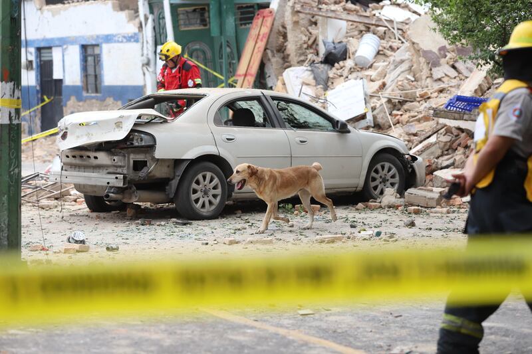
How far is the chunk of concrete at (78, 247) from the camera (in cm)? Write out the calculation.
Edge pixels: (63, 247), (89, 249)
True size ≈ 24.7 cm
Size in the image = √((89 - 63)² + (249 - 247)²) = 26 px
Focal length ≈ 1630 px
Depth = focal length × true size / size in the image = 1630 × 24.7 / 26 = 1548.5 cm
